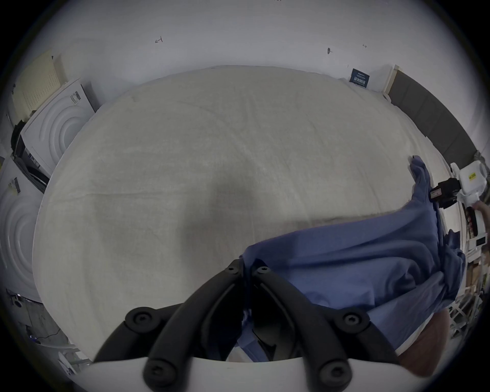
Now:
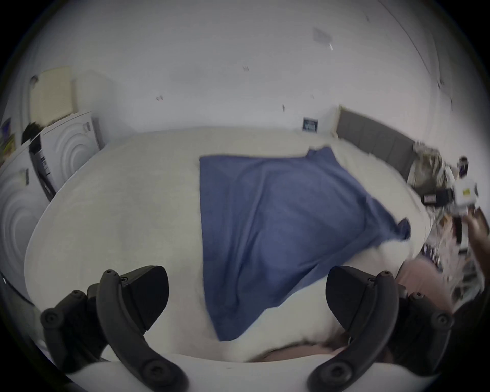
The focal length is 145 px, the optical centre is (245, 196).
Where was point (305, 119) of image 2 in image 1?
[355, 71]
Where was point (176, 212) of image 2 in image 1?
[146, 254]
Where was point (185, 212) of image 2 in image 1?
[160, 256]
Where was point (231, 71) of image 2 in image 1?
[255, 0]
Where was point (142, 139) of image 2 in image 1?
[137, 92]
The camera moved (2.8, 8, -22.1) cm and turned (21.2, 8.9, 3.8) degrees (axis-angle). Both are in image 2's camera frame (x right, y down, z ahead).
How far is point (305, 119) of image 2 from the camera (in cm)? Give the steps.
Same point in image 1: (355, 71)
Lens distortion: too large to triangulate
Estimated depth ≈ 115.3 cm
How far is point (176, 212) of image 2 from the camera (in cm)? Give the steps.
Same point in image 1: (146, 254)
Lens distortion: too large to triangulate
Estimated depth ≈ 30.3 cm
